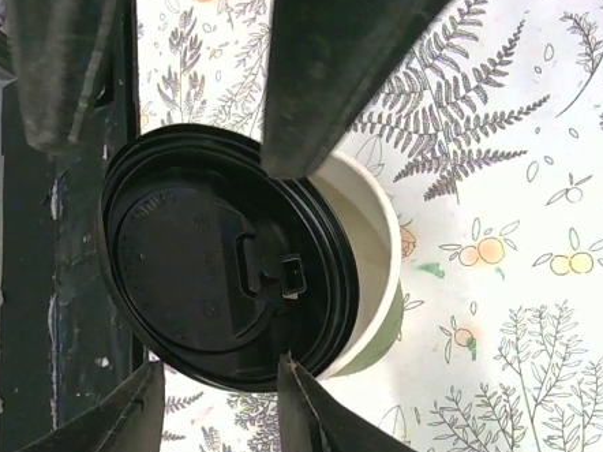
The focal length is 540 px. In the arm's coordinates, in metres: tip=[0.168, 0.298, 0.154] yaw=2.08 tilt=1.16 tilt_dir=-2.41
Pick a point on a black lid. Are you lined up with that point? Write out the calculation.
Black lid: pixel (229, 262)
Where the gripper would land if lowered vertically: (228, 374)
Gap right in the image: about -0.002 m
Gap up in the image: about 0.034 m
Image right, in the arm's axes = (cos(yaw), sin(yaw)) = (cos(2.08), sin(2.08)) = (-0.487, 0.873)
Image up, in the arm's axes = (-sin(yaw), cos(yaw)) = (-0.873, -0.487)
Move = gap right * image right + gap up * image up = -0.002 * (-0.487, 0.873) + 0.034 * (-0.873, -0.487) = (-0.029, -0.018) m
Target = tip + move = (0.168, 0.298) + (-0.029, -0.018) = (0.139, 0.280) m
Length of the move = sqrt((-0.029)^2 + (-0.018)^2) = 0.034 m
Lined up (within 0.02 m)? 0.034 >= 0.02, so no
